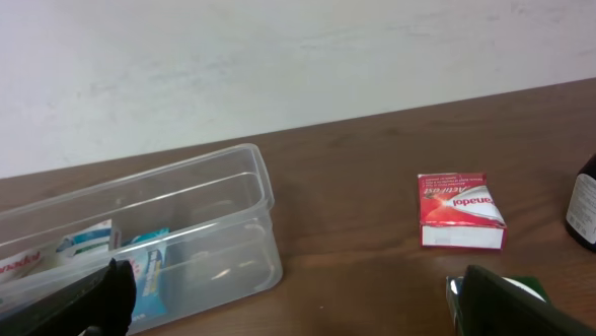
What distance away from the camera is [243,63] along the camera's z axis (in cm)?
56.8

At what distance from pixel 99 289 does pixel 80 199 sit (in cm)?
30.5

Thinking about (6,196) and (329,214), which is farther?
(6,196)

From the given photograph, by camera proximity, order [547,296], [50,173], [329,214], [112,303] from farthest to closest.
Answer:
[50,173], [329,214], [547,296], [112,303]

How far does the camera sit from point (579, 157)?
389 mm

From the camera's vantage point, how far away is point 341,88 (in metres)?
0.587

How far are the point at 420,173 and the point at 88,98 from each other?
58.7cm

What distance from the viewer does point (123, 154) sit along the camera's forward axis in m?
0.659

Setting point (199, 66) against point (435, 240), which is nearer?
point (435, 240)

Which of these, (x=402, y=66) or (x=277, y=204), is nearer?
(x=277, y=204)

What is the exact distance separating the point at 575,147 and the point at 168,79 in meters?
0.616

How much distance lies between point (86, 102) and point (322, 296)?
0.570 meters

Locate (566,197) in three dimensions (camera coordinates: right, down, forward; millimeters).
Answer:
(278, 31, 338)

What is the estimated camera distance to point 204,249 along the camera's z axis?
0.276m

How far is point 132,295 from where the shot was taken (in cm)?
9.4

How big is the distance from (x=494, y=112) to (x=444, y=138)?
11.6 cm

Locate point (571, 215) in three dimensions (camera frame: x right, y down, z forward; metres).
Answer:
(0.246, 0.043, 0.293)

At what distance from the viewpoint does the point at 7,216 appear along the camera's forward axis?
1.045ft

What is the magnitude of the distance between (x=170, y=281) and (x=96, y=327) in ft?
0.750

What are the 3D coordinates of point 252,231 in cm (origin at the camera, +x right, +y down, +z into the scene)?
(-3.8, 5.3, 27.5)

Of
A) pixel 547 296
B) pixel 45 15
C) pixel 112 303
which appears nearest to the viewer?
pixel 112 303

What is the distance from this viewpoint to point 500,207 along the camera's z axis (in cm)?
34.5

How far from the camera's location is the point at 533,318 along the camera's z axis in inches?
2.64
